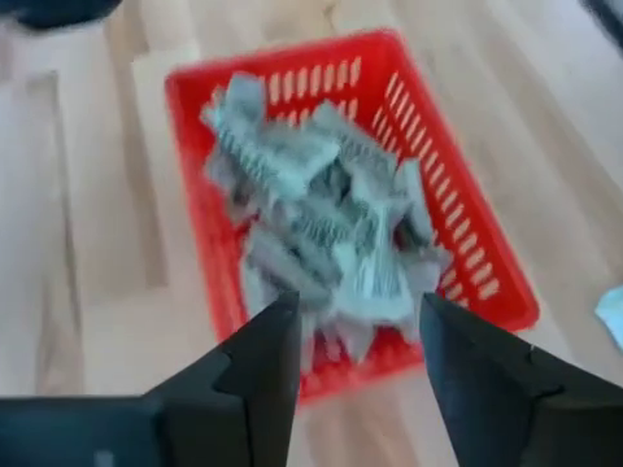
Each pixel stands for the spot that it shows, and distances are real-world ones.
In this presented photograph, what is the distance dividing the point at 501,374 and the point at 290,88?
18.1cm

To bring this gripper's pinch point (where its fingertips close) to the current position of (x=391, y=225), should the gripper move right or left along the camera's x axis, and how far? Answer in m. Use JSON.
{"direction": "right", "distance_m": 0.022}

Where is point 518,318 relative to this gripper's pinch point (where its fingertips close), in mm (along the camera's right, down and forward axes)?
(61, 10, 39)

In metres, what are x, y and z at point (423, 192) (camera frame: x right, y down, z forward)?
(0.055, -0.020, 0.204)

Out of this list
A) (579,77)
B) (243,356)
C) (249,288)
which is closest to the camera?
(243,356)

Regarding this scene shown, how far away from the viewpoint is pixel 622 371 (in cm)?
19.5

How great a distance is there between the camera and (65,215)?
0.224 m

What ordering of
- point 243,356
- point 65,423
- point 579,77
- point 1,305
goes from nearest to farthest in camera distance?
point 65,423, point 243,356, point 1,305, point 579,77

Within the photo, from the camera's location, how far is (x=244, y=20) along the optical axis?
11.40 inches

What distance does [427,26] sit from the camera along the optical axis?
294 millimetres

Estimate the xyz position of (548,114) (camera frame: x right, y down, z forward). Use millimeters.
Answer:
(151, -76, 262)

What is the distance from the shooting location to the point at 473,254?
0.177 metres

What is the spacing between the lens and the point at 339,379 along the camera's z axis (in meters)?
0.141

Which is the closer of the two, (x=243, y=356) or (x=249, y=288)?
(x=243, y=356)

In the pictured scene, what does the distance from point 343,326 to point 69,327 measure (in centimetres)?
13.0

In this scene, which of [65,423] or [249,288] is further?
[249,288]

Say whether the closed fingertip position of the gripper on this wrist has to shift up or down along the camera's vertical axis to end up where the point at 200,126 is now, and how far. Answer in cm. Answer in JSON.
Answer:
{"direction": "up", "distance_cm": 7.2}

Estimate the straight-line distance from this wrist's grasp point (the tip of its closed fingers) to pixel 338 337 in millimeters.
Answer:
77

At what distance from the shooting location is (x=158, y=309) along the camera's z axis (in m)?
0.204

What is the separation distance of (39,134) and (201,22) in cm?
12.6

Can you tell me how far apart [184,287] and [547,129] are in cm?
23.4

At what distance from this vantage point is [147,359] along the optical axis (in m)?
0.194

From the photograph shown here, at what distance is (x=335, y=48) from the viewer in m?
0.203

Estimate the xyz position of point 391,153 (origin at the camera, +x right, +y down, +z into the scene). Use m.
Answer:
(0.042, -0.042, 0.222)

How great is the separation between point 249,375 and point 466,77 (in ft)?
0.883

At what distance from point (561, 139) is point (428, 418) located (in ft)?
0.614

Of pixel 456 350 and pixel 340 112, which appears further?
pixel 340 112
